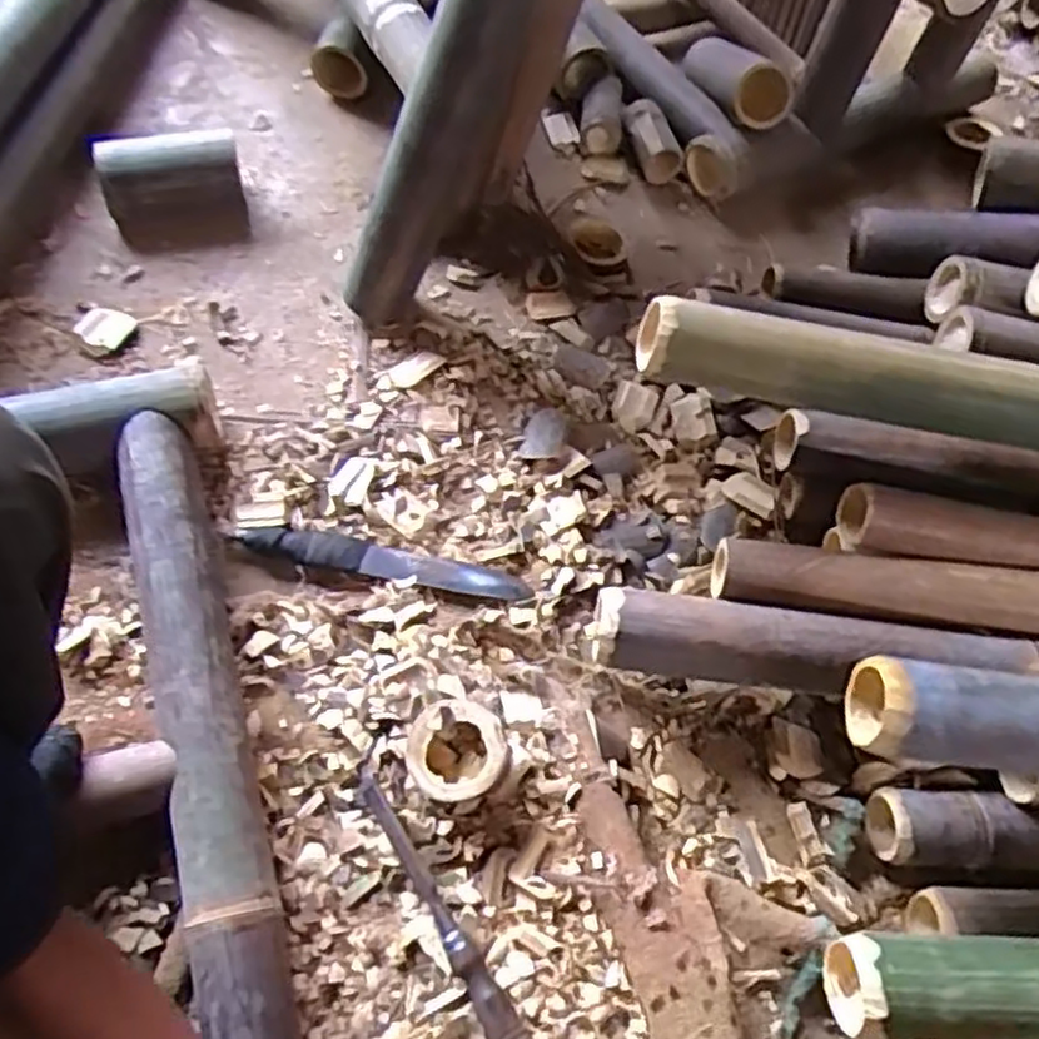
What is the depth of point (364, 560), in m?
0.773
